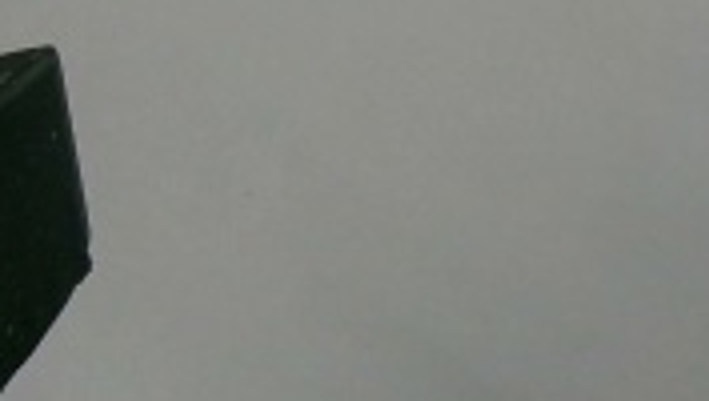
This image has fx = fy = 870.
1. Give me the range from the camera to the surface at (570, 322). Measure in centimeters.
~19.8 centimeters.
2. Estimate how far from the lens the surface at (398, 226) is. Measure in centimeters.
~21.8 centimeters.
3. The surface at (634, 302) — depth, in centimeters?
~19.9 centimeters.
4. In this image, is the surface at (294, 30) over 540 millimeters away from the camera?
No.
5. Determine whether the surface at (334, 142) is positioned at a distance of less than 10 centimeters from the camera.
No.
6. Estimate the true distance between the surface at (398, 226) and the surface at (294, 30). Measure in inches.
~3.2 inches.
